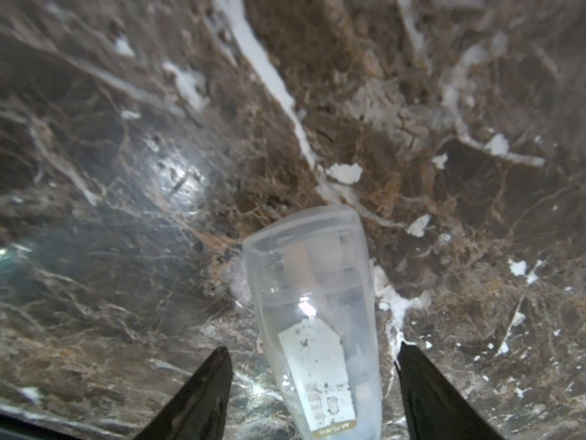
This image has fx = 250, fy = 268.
Which is nearer in depth, pixel (119, 317) or pixel (363, 88)? Reply in plain English.
Answer: Between pixel (119, 317) and pixel (363, 88), the one closer to the camera is pixel (363, 88).
How far away from the viewer does pixel (135, 280) sit (centimeters)? Reply in plain English.
Answer: Seen from the camera, pixel (135, 280) lies at a depth of 9.8 centimetres.
For this image, is pixel (41, 60) less than 3 centimetres away from the camera? Return a boolean.
Answer: False
From the camera, how far is pixel (86, 63) (centimeters)? Reply in plain English.
Answer: In this image, the depth of pixel (86, 63) is roughly 7.0 centimetres.
Estimate the distance between the camera and pixel (301, 106). Report lengths in centimeters. Reply in plain English.
Answer: In camera coordinates, pixel (301, 106) has a depth of 7.6 centimetres.
In the actual world, pixel (135, 280) is how far from pixel (119, 317) (centimeters)? Reply in plain English.
Answer: The direct distance between pixel (135, 280) and pixel (119, 317) works out to 1.9 centimetres.
Check whether the distance from the camera to pixel (152, 375) is below 7 centimetres. Return a boolean.
Answer: False
